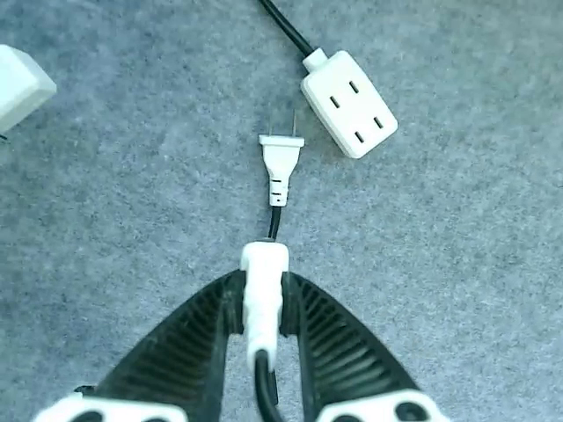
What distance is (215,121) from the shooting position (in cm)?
21.5

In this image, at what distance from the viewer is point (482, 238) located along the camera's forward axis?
0.829ft

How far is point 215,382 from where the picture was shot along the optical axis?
3.45 inches

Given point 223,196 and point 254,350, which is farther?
point 223,196

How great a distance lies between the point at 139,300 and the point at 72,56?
0.445ft

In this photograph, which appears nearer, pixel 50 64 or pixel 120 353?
pixel 50 64

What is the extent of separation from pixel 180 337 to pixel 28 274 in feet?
0.572

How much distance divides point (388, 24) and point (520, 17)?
77 millimetres

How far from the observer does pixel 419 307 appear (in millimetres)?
258

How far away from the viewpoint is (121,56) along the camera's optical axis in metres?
0.202

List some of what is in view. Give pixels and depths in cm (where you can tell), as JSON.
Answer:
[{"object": "loose two-prong plug", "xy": [281, 158], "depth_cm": 21.4}, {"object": "grey carpet", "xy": [133, 202], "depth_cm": 22.0}, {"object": "white outlet socket", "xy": [349, 105], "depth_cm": 20.2}, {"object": "slim white cord fitting", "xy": [265, 265]}]

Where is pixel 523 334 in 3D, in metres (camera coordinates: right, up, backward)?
(0.157, -0.084, -0.272)

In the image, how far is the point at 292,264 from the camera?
0.240 metres

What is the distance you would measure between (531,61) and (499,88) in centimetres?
2.4

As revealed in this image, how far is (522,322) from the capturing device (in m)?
0.269

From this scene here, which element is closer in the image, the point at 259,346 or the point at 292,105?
the point at 259,346

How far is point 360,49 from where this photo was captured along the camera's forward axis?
8.48 inches

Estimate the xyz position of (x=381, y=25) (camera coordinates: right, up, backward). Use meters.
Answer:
(0.047, 0.100, -0.214)
